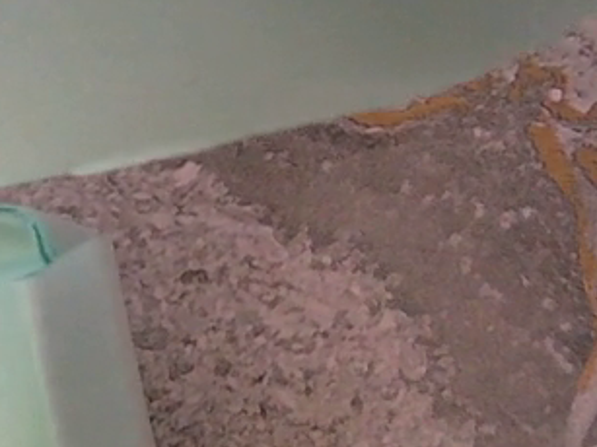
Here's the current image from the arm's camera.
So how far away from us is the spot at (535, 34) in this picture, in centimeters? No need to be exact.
10 centimeters
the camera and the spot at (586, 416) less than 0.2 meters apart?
yes
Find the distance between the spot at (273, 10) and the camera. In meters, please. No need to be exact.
0.09 meters
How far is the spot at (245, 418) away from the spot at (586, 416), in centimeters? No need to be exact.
4 centimeters
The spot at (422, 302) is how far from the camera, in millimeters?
101 millimeters
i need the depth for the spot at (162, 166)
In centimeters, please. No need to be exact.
10 centimeters
